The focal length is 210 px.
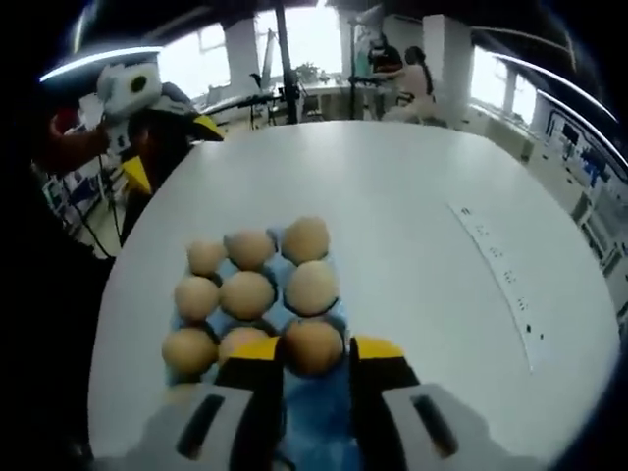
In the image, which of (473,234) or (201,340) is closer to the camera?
(201,340)

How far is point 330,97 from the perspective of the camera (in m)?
2.26

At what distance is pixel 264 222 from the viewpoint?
26.7 centimetres

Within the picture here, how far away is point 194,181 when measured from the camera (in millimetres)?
381

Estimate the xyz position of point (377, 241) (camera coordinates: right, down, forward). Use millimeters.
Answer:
(71, 0, 233)

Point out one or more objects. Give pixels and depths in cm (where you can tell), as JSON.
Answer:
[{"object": "blue egg tray", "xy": [316, 418], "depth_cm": 9.3}, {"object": "marked strip", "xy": [511, 284]}]

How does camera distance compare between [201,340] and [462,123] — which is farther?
[462,123]

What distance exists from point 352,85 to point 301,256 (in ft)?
6.01

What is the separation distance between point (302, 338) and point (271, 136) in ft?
1.78

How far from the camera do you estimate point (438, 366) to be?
132mm

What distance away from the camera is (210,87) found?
9.304 feet

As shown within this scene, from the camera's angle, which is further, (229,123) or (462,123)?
(229,123)

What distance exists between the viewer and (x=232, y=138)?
0.56 metres

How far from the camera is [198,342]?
115mm

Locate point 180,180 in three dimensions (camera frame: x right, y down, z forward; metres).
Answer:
(-0.326, -0.147, 0.400)

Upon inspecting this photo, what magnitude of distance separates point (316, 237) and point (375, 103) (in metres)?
2.41

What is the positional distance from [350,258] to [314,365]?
13.0 centimetres

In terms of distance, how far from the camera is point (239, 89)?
2988 mm
